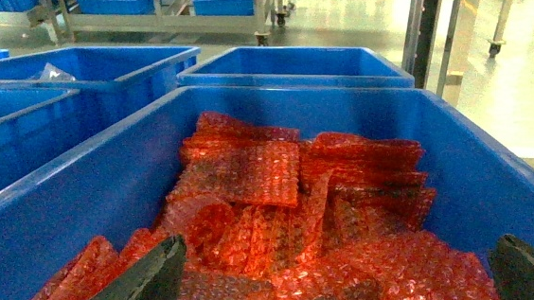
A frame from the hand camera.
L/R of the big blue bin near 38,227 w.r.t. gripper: left
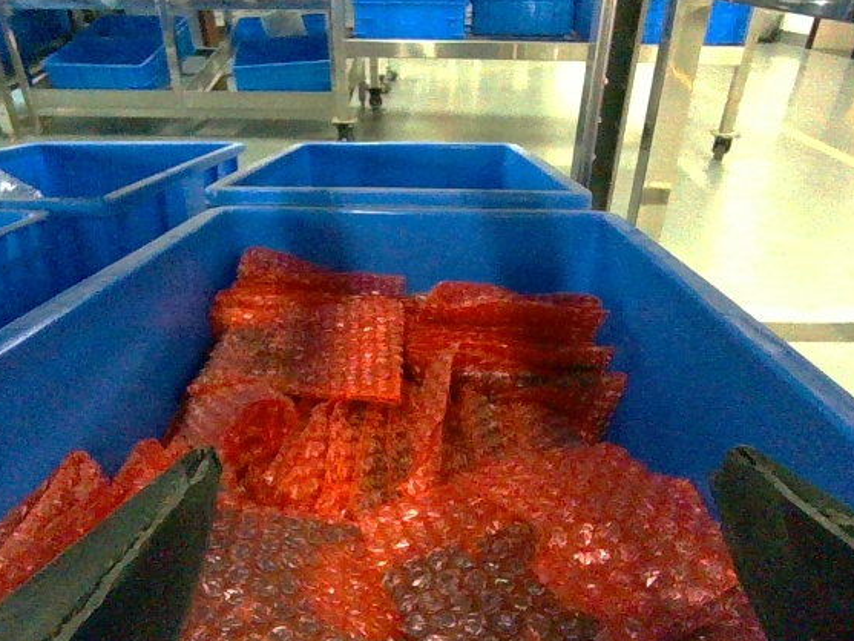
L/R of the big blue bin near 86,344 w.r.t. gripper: left
